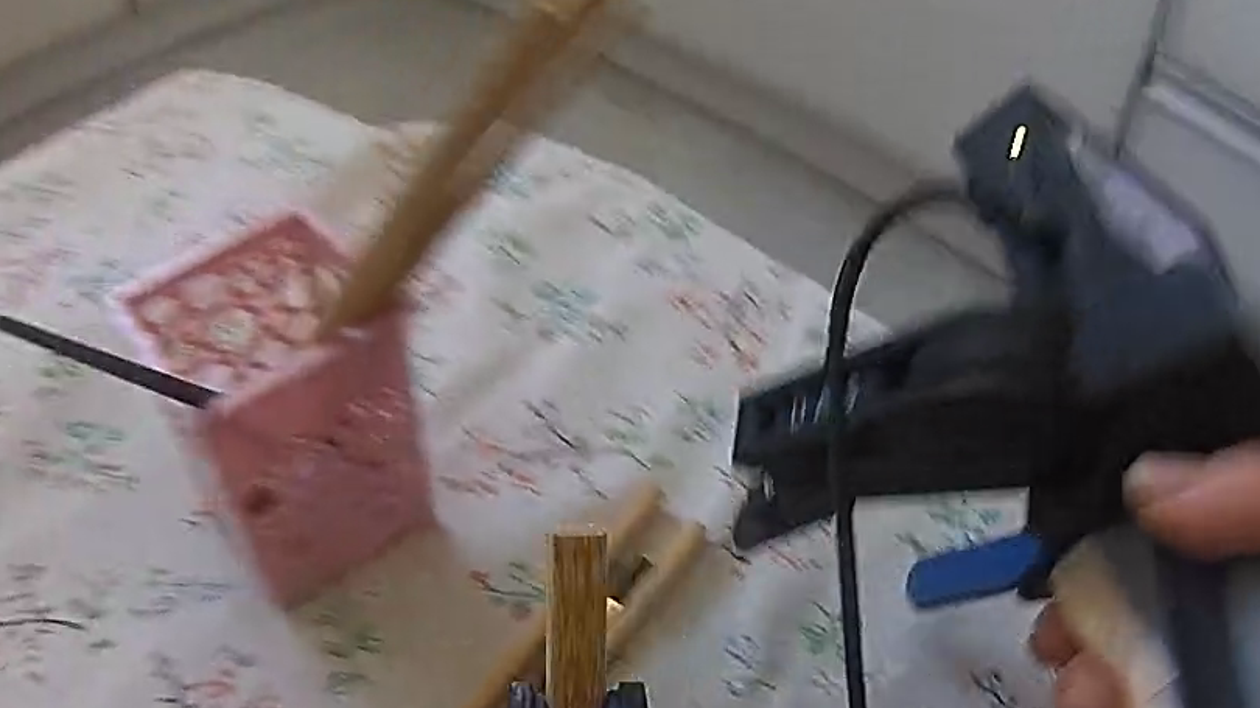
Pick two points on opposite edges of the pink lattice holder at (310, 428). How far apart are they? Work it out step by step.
Actual span: about 11.9 cm
Opposite edges: (226, 243), (384, 548)
Apparent span = sqrt((384 - 226)^2 + (548 - 243)^2) = 343 px
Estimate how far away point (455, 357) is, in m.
0.404
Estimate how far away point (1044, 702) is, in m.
0.300
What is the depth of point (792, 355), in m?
0.409
